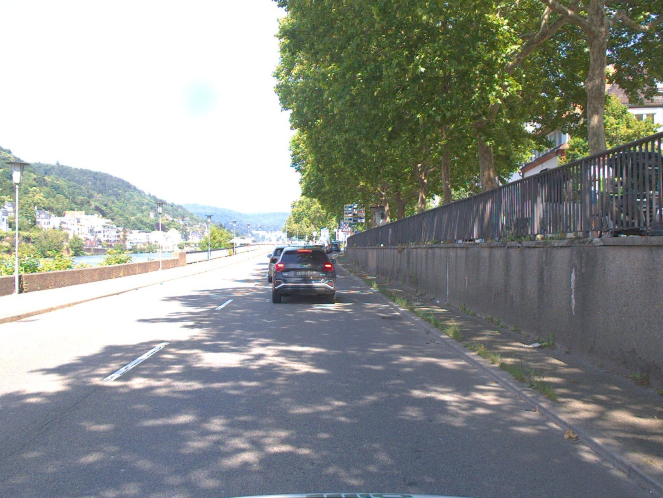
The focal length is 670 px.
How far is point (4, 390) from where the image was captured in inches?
291

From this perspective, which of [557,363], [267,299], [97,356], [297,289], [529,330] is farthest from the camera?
[267,299]

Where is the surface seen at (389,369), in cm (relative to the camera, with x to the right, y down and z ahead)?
(75, 149, 871)

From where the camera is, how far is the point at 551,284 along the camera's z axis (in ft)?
31.5

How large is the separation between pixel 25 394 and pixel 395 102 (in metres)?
16.0

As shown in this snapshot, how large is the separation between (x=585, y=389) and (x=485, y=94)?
14.4 meters

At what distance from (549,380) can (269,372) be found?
130 inches

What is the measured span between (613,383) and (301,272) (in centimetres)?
1163

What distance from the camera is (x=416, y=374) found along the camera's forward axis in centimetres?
817

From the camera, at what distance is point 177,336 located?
37.9 ft

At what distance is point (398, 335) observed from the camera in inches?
469

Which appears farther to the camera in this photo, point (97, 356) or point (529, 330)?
point (529, 330)

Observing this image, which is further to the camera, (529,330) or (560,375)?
(529,330)

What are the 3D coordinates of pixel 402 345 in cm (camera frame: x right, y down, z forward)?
(114, 148, 1078)

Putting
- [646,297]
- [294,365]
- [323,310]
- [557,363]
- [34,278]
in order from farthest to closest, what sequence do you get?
[34,278] > [323,310] > [294,365] > [557,363] > [646,297]

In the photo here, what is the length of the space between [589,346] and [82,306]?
15059mm

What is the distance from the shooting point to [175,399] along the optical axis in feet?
22.3

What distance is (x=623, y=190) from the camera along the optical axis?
7.81 m

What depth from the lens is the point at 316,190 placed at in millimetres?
62644

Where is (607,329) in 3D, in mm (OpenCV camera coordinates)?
(3209, 888, 7821)

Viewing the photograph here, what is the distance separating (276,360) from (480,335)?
357 centimetres

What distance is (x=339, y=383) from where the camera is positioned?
300 inches

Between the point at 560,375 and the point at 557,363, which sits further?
the point at 557,363
